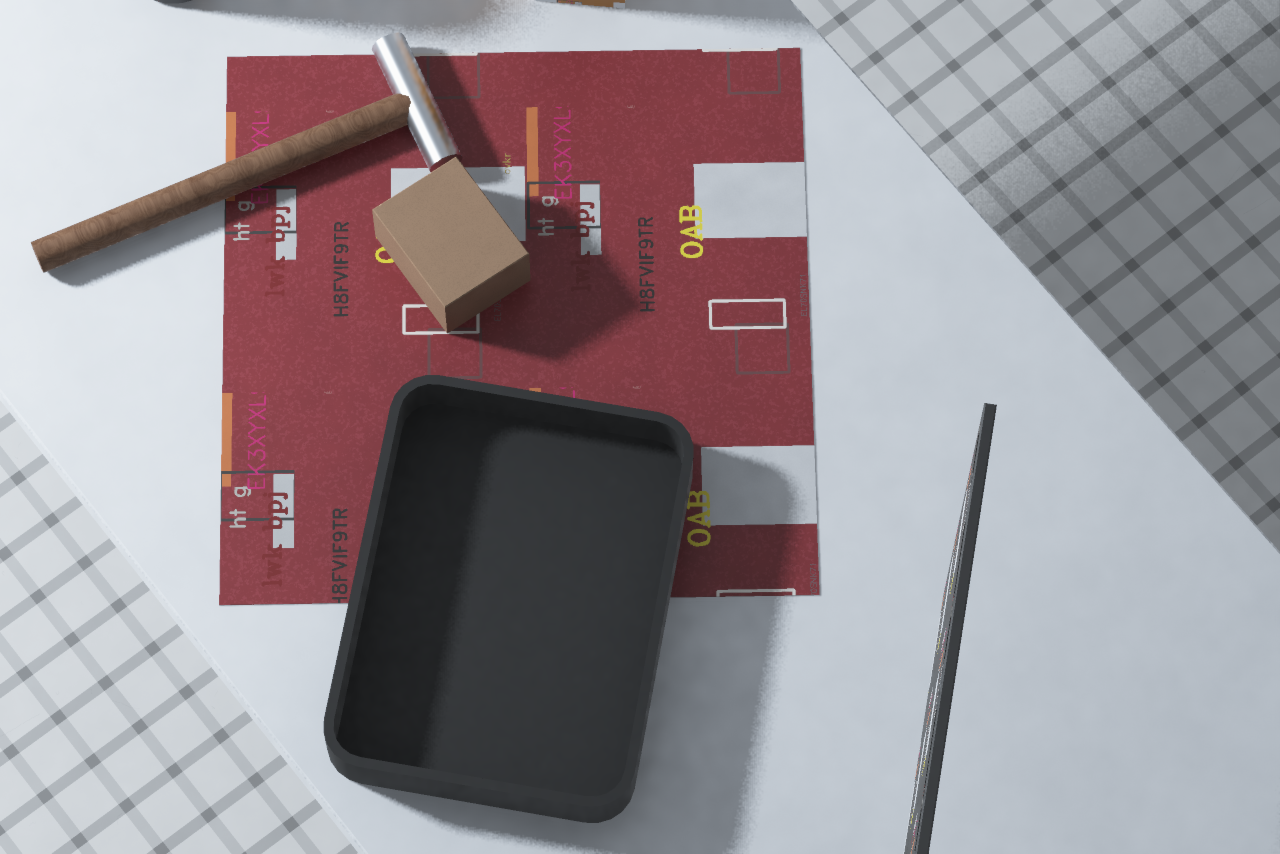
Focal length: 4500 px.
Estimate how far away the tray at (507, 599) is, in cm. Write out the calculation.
Physical size ≈ 30.6 cm
Opposite edges: (470, 802), (546, 393)
Size in pixels = sqrt((546 - 470)^2 + (802 - 393)^2) = 416 px
Distance from the camera = focal length * physical size / size in pixels = 4500 * 30.6 / 416 = 331.0 cm
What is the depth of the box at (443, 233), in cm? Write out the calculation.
Physical size ≈ 10.5 cm
Opposite edges: (409, 187), (494, 302)
Size in pixels = sqrt((494 - 409)^2 + (302 - 187)^2) = 143 px
Distance from the camera = focal length * physical size / size in pixels = 4500 * 10.5 / 143 = 330.4 cm
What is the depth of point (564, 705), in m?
3.229
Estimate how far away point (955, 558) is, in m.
2.887
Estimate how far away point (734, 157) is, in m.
3.386
